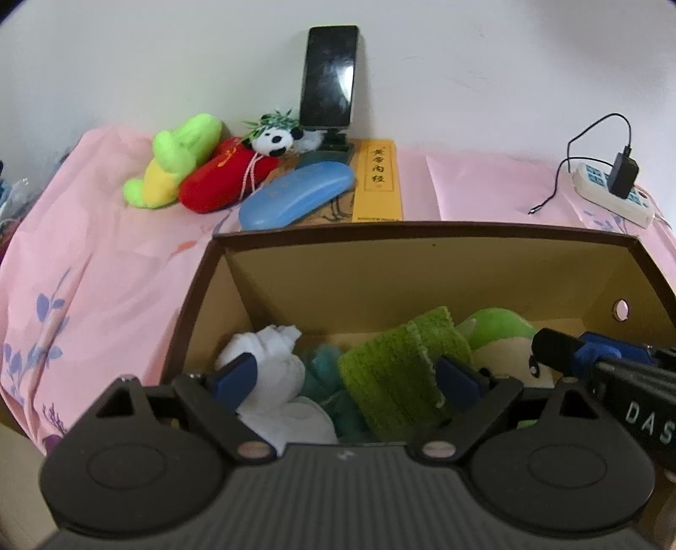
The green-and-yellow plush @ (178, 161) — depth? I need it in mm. Its depth is about 337 mm.
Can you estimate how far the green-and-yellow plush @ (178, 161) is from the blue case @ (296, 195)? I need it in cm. They're about 17.7 cm apart.
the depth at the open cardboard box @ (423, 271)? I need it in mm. 192 mm from the camera.
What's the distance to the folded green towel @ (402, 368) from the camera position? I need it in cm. It's 15.1 cm away.
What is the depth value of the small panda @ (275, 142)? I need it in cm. About 37.5 cm from the camera.
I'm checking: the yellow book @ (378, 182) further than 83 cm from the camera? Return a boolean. False
